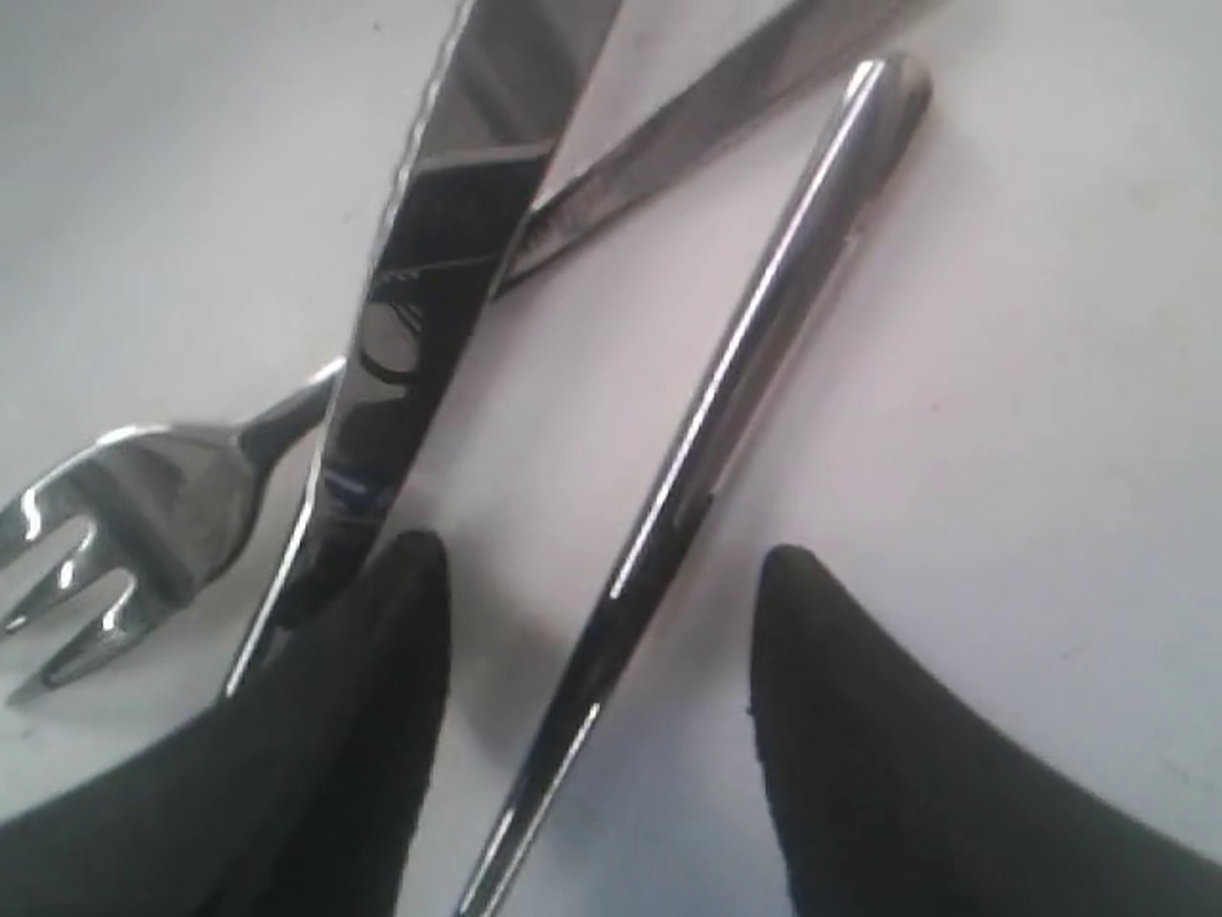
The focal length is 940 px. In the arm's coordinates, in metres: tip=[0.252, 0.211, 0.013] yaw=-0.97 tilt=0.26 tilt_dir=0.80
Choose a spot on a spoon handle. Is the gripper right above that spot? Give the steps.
Spoon handle: pixel (764, 323)
Going straight down, the gripper lands at: (605, 655)
Gap right in the image ≈ 0.020 m
Gap up in the image ≈ 0.043 m
Image right, in the arm's axes = (cos(yaw), sin(yaw)) = (cos(-0.97), sin(-0.97)) = (0.565, -0.825)
Image up, in the arm's axes = (-sin(yaw), cos(yaw)) = (0.825, 0.565)
Move = gap right × image right + gap up × image up = 0.020 × (0.565, -0.825) + 0.043 × (0.825, 0.565) = (0.047, 0.008) m
Target = tip + move = (0.252, 0.211) + (0.047, 0.008) = (0.299, 0.219) m
Length of the move = √(0.047² + 0.008²) = 0.048 m
Lined up (within 0.02 m)? 0.048 ≥ 0.02, so no
